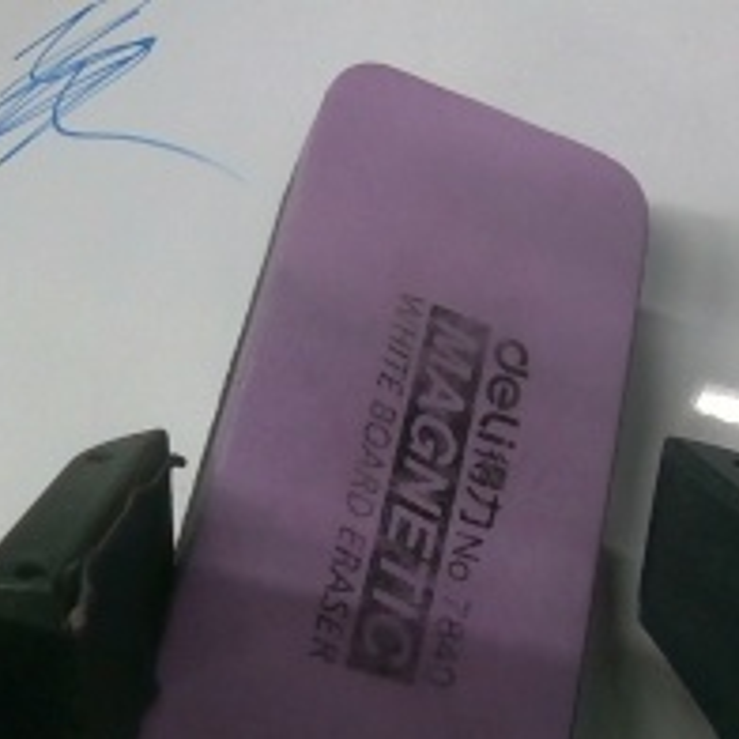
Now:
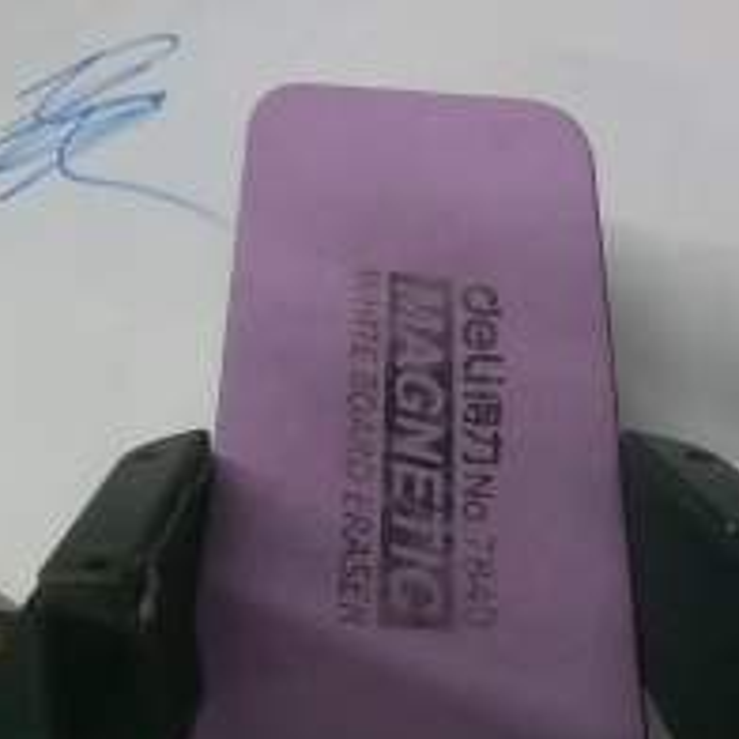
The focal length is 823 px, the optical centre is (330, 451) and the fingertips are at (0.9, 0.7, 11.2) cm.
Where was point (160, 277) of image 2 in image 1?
[152, 227]
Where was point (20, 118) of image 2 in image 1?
[16, 80]
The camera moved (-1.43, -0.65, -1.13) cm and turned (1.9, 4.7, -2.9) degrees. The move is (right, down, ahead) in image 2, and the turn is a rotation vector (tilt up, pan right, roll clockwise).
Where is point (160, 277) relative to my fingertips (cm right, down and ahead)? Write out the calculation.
Match in image 1: (152, 227)
Lens distortion: small
Corrected for the turn = (152, 227) rotated by (-1.9, -4.7, 2.9) degrees = (93, 241)
Disparity in x = 93 - 160 = -67 px
Pixels from centre = 93 - 330 = -237 px
Depth = (focal length * move right - pixels from centre * move ahead) / disparity = (823 * (-1.43) - (-237) * (-1.13)) / (-67) = (-1176.89 - 267.81) / (-67) = -1444.7 / (-67) = 21.6 cm
Right of the camera = (x - centre x) * depth / focal length = (160 - 330) * 21.6 / 823 = -4.5 cm
Down from the camera = (y - centre y) * depth / focal length = (277 - 451) * 21.6 / 823 = -4.6 cm
From the fingertips = (right, down, depth) - fingertips = (-4.5, -4.6, 21.6) - (0.9, 0.7, 11.2) = (-5.4, -5.3, 10.4) cm
Is that point where the fingertips would close? no
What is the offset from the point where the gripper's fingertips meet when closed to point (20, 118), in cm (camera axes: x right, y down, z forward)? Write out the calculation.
Match in image 1: (16, 80)
Lens distortion: small
Corrected for the turn = (16, 80) rotated by (-1.9, -4.7, 2.9) degrees = (-39, 83)
Disparity in x = -39 - 20 = -59 px
Pixels from centre = -39 - 330 = -369 px
Depth = (focal length * move right - pixels from centre * move ahead) / disparity = (823 * (-1.43) - (-369) * (-1.13)) / (-59) = (-1176.89 - 416.97) / (-59) = -1593.86 / (-59) = 27.0 cm
Right of the camera ~ -10.3 cm
Down from the camera ~ -11.1 cm
From the fingertips = (right, down, depth) - fingertips = (-10.3, -11.1, 27.0) - (0.9, 0.7, 11.2) = (-11.2, -11.8, 15.8) cm
Is that point where the fingertips would close? no
